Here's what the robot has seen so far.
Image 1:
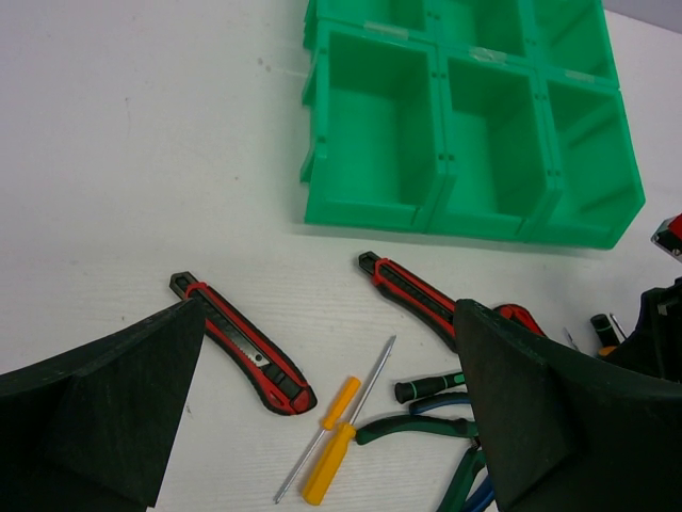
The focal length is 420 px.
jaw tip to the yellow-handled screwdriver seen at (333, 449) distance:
24 centimetres.
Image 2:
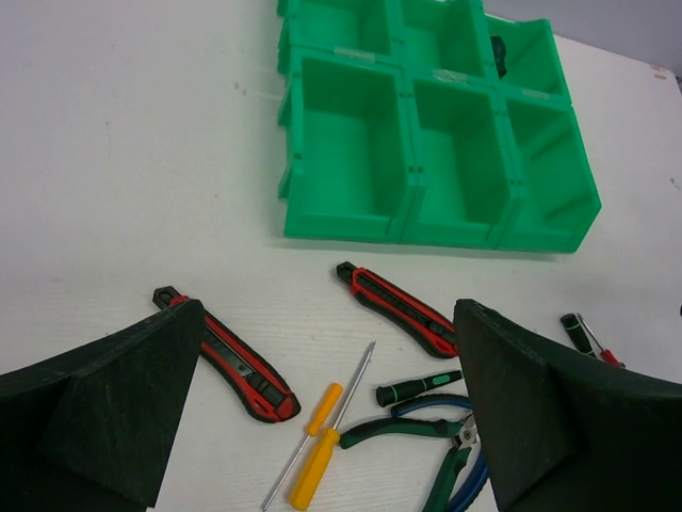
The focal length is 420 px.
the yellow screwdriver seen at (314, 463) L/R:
Left.
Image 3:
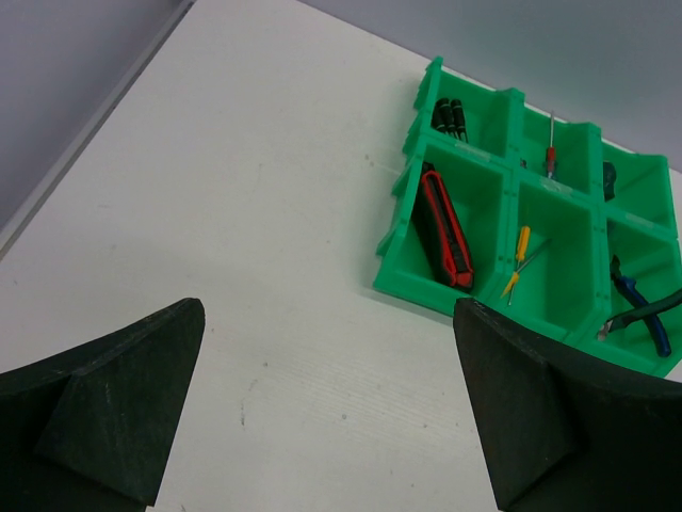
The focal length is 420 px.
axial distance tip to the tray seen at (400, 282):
18 centimetres.
